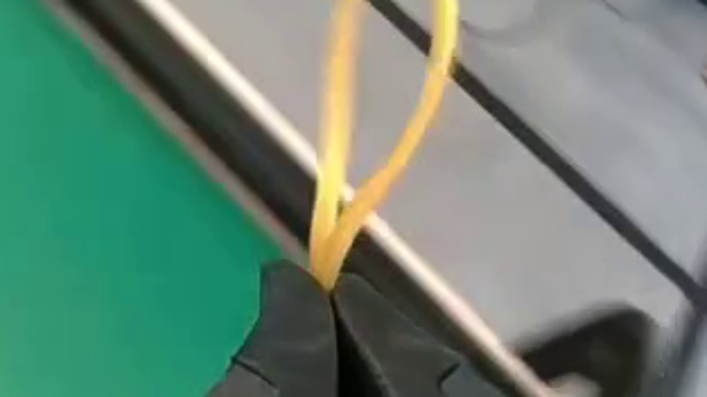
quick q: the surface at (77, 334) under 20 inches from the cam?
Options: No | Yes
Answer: Yes
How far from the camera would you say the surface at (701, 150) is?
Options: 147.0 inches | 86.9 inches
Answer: 86.9 inches
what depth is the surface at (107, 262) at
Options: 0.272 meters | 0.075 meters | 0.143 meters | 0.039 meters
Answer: 0.272 meters
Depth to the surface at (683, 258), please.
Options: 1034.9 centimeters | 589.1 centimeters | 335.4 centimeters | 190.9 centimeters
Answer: 190.9 centimeters
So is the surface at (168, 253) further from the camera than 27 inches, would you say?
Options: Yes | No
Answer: No
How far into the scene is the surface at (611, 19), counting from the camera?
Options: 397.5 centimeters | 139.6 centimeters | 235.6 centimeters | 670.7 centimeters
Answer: 235.6 centimeters
